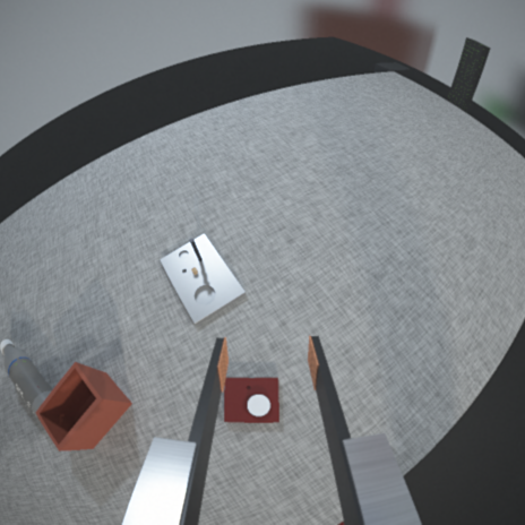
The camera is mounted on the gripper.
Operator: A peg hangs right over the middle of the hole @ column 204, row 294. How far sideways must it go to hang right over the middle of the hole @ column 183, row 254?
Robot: 8.1 cm
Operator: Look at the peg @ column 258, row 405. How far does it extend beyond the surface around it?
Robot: 0.7 cm
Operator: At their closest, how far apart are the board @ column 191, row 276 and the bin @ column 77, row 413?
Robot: 14.7 cm
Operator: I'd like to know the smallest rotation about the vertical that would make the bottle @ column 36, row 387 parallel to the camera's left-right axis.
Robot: 27°
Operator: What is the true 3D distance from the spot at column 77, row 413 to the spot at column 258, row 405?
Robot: 27.5 cm
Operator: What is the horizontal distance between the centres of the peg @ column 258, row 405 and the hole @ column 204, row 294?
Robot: 17.0 cm
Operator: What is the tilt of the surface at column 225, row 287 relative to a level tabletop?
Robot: 0°
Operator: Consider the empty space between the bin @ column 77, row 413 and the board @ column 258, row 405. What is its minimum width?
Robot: 13.2 cm
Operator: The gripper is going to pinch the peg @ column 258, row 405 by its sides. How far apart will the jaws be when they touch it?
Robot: 2.7 cm
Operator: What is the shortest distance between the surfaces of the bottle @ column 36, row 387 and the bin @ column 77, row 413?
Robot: 1.8 cm
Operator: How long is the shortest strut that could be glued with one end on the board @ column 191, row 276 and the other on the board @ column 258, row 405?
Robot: 8.5 cm
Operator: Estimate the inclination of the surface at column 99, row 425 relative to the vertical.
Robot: 0°
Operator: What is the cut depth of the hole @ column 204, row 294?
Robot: 0.7 cm
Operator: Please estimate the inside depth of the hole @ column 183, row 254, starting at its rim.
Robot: 0.4 cm
